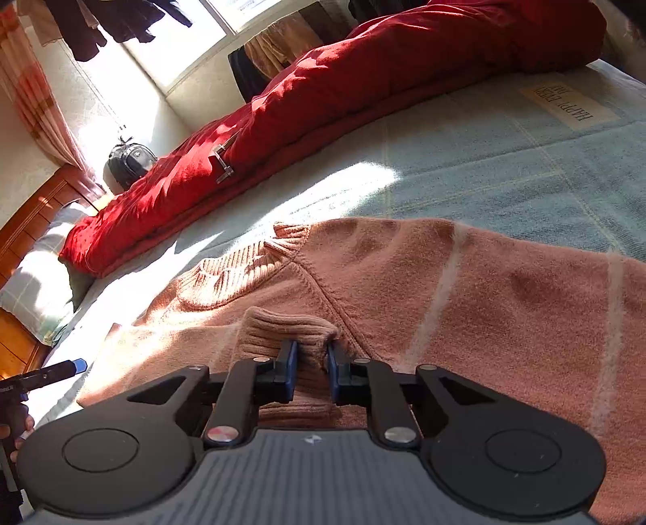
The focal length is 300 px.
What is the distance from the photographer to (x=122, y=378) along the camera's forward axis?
0.906 ft

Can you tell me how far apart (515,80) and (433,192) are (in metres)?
0.293

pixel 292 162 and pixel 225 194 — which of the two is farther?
pixel 225 194

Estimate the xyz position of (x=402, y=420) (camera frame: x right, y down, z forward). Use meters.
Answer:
(0.021, 0.033, 0.062)

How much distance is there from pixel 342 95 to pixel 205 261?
1.036 feet

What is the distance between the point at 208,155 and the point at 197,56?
197.4 cm

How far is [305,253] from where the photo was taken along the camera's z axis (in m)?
0.251

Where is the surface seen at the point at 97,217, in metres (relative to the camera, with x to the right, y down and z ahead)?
(-0.993, -0.277, 1.110)

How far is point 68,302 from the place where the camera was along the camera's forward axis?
0.962 metres

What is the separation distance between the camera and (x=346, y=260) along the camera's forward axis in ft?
0.728

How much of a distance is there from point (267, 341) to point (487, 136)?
0.281 metres

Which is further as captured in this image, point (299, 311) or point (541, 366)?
point (299, 311)

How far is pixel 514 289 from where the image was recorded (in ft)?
0.438

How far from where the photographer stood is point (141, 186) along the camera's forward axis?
0.969 metres

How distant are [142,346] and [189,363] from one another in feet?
0.412

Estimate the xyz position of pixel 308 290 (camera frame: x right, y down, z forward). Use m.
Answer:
(-0.003, 0.009, 0.214)

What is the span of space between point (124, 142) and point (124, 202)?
3.770ft

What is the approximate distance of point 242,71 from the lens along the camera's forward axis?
1310mm

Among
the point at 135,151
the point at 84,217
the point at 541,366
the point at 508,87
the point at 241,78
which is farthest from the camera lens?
the point at 135,151

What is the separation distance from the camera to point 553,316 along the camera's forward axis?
11.3 centimetres

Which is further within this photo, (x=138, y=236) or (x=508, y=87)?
(x=138, y=236)

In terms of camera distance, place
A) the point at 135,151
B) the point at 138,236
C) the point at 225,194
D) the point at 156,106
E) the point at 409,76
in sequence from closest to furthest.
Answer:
the point at 409,76 < the point at 225,194 < the point at 138,236 < the point at 135,151 < the point at 156,106

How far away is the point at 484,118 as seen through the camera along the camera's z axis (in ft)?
0.875
